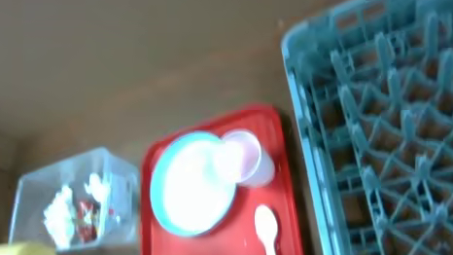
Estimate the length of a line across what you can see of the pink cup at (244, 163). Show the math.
True span ≈ 7.2 cm
Opposite edges: (239, 184), (252, 133)
Span in pixels = √((252 − 239)² + (184 − 133)²) = 53 px
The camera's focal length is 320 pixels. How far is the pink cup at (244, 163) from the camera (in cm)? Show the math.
Depth = focal length × true span ÷ span in pixels = 320 × 7.2 ÷ 53 = 43.5 cm
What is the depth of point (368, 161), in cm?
41.4
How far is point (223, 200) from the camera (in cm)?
52.5
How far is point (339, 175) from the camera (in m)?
0.426
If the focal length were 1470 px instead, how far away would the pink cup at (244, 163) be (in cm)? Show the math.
Depth = focal length × true span ÷ span in pixels = 1470 × 7.2 ÷ 53 = 199.7 cm
